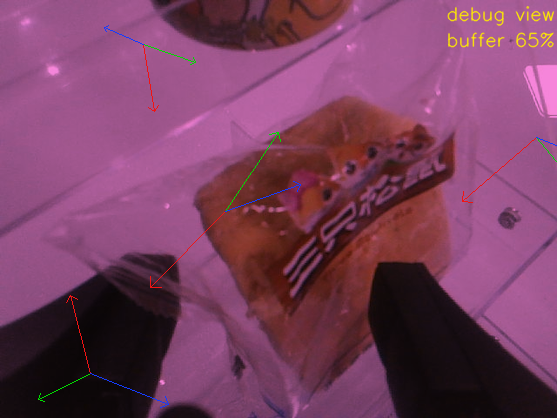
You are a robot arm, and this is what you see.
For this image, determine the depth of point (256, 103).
38.1 cm
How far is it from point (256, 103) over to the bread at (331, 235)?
28.5 cm
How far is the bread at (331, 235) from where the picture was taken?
11.3 cm
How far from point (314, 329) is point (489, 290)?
20.6 cm
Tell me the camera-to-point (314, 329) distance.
12.1 cm
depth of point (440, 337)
8.0 cm
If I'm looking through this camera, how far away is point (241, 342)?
13.5 cm
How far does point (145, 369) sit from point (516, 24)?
48.6 cm
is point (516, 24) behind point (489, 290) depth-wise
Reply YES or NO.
YES
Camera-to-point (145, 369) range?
8.1 cm
